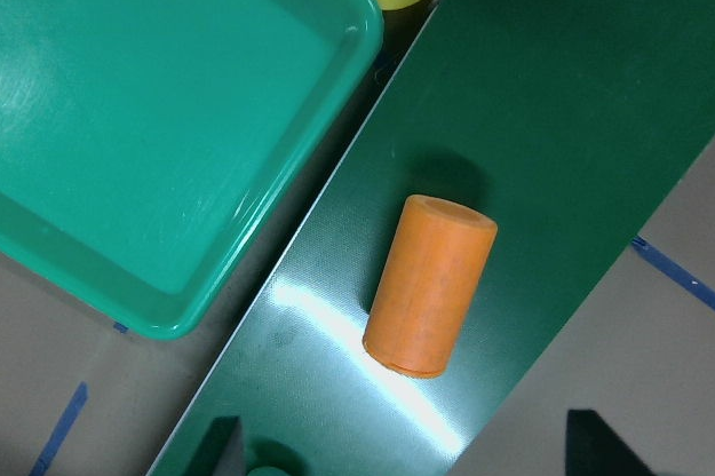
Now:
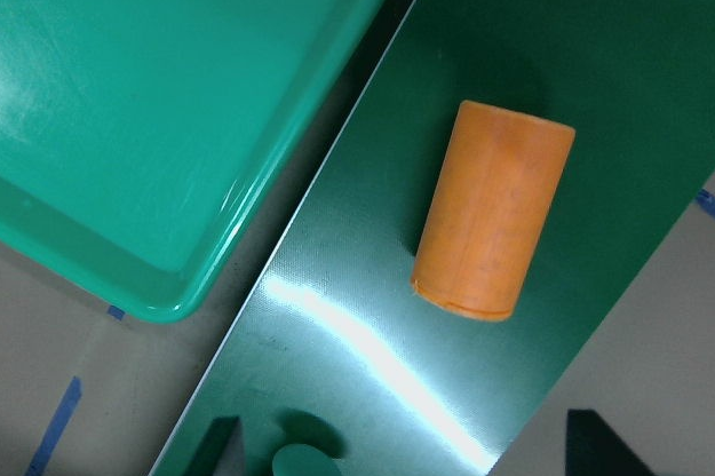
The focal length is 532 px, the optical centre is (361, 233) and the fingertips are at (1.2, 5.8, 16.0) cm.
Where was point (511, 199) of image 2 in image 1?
[441, 285]
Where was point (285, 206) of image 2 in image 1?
[274, 243]
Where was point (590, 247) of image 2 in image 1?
[518, 312]
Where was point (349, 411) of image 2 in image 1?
[312, 439]
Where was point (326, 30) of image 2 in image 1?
[314, 95]
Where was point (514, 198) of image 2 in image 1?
[443, 284]
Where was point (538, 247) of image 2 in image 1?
[465, 321]
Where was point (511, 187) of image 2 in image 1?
[441, 275]
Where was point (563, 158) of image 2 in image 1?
[486, 251]
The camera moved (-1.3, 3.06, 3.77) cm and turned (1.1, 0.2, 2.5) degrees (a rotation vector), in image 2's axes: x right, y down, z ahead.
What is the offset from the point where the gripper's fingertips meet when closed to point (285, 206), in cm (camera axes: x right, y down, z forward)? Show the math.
In image 1: (274, 243)
Lens distortion: small
With the camera's turn undone = (274, 243) rotated by (-1.1, -0.2, -2.5) degrees = (273, 257)
Shift in y = 257 - 206 = 51 px
Pixels from centre = 257 - 233 = 24 px
Depth = (focal length × move down - pixels from centre × move ahead) / shift = (532 × 3.06 - 24 × 3.77) / 51 = (1627.92 - 90.48) / 51 = 1537.44 / 51 = 30.1 cm
Right of the camera = (x - centre x) × depth / focal length = (285 - 361) × 30.1 / 532 = -4.3 cm
Down from the camera = (y - centre y) × depth / focal length = (206 - 233) × 30.1 / 532 = -1.5 cm
Offset = (right, down, depth) - fingertips = (-4.3, -1.5, 30.1) - (1.2, 5.8, 16.0) = (-5.5, -7.3, 14.1) cm
Between the fingers? no
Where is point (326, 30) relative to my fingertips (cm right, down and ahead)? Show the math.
In image 1: (314, 95)
Lens distortion: small
With the camera's turn undone = (314, 95) rotated by (-1.1, -0.2, -2.5) degrees = (307, 108)
Shift in y = 108 - 30 = 78 px
Pixels from centre = 108 - 233 = -125 px
Depth = (focal length × move down - pixels from centre × move ahead) / shift = (532 × 3.06 - (-125) × 3.77) / 78 = (1627.92 - (-471.25)) / 78 = 2099.17 / 78 = 26.9 cm
Right of the camera = (x - centre x) × depth / focal length = (326 - 361) × 26.9 / 532 = -1.8 cm
Down from the camera = (y - centre y) × depth / focal length = (30 - 233) × 26.9 / 532 = -10.3 cm
Offset = (right, down, depth) - fingertips = (-1.8, -10.3, 26.9) - (1.2, 5.8, 16.0) = (-3.0, -16.1, 10.9) cm
Between the fingers? no
